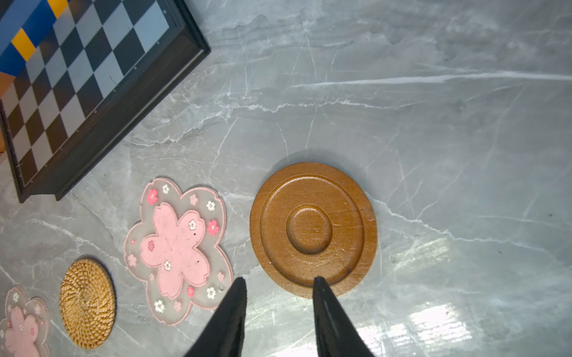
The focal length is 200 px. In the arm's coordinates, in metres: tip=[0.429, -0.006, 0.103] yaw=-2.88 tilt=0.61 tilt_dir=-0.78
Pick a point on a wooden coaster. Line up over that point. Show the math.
Wooden coaster: at (313, 228)
Where the gripper would land: (310, 238)
Offset right in the picture ≈ 0.002 m
Offset up in the picture ≈ 0.008 m
Picture right, in the arm's axes = (cos(yaw), sin(yaw)) = (cos(-2.88), sin(-2.88)) = (-0.966, -0.259)
Picture up, in the arm's axes = (-sin(yaw), cos(yaw)) = (0.259, -0.966)
Move = offset right × picture right + offset up × picture up = 0.002 × (-0.966, -0.259) + 0.008 × (0.259, -0.966) = (0.000, -0.008) m
Goal = tip + move = (0.429, -0.006) + (0.000, -0.008) = (0.429, -0.014) m
Distance to move = √(0.000² + (-0.008)²) = 0.008 m
Lined up to begin with (within 0.02 m)? 0.008 < 0.02, so yes
